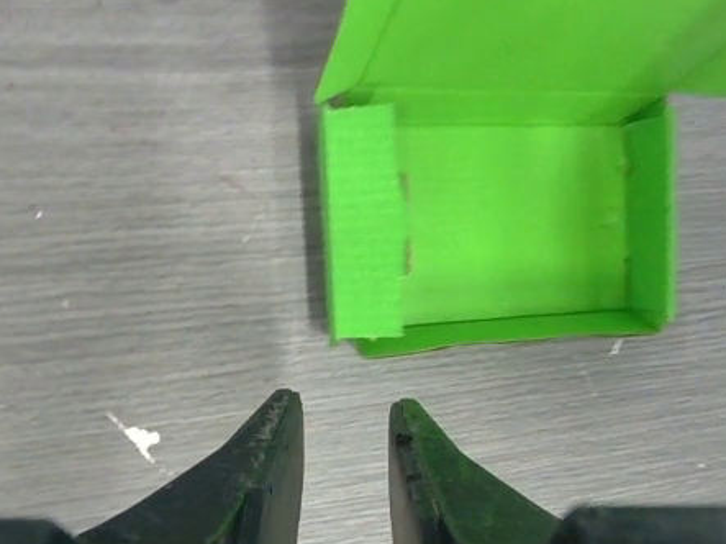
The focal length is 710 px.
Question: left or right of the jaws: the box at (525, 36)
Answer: right

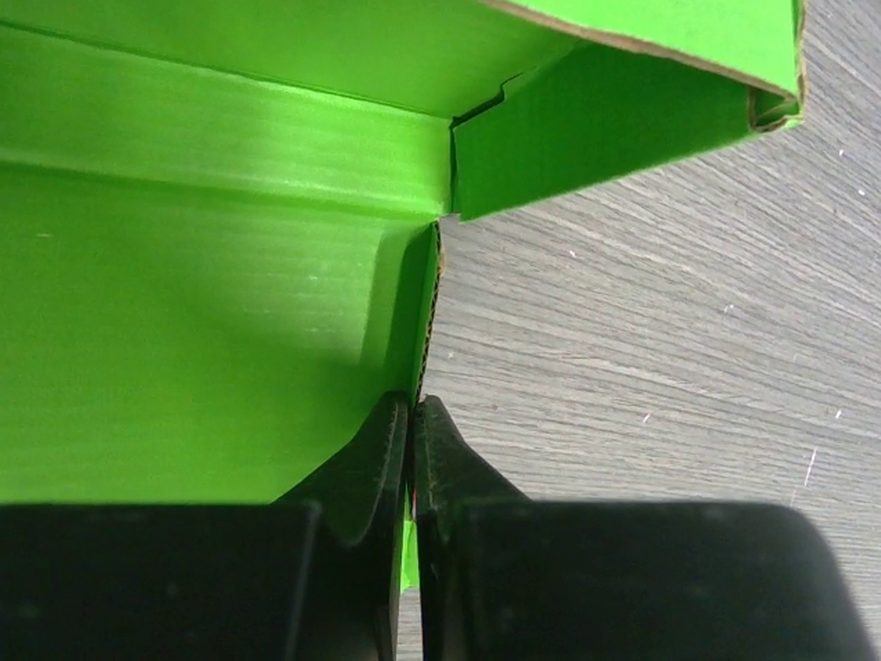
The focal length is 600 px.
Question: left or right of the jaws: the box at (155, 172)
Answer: left

